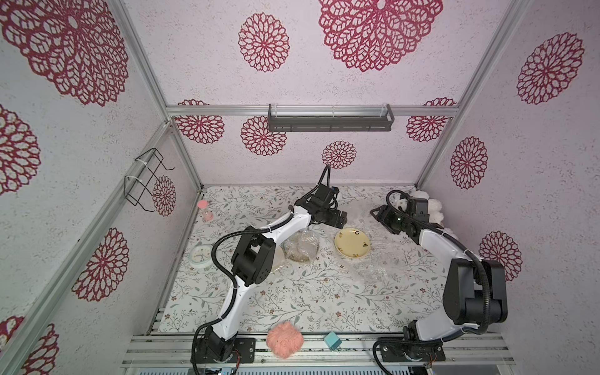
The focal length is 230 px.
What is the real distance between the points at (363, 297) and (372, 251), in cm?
20.4
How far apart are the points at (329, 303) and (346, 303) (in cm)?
6.3
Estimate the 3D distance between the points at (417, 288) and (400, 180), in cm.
60.3
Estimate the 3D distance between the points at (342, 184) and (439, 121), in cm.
50.9
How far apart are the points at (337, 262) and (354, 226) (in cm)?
20.7
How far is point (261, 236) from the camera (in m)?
0.60
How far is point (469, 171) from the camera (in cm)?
93.4
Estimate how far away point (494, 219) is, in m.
0.81
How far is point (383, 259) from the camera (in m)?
0.97
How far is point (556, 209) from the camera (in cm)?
61.7
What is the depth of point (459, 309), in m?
0.46
